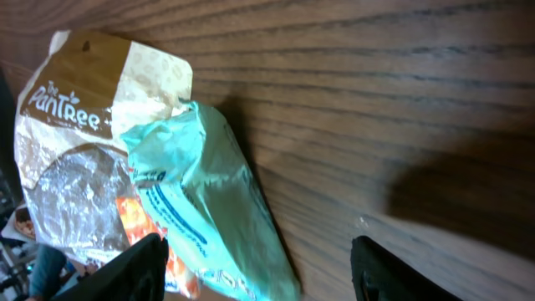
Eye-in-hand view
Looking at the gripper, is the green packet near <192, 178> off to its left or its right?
Left.
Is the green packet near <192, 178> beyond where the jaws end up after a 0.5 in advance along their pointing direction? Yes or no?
Yes.
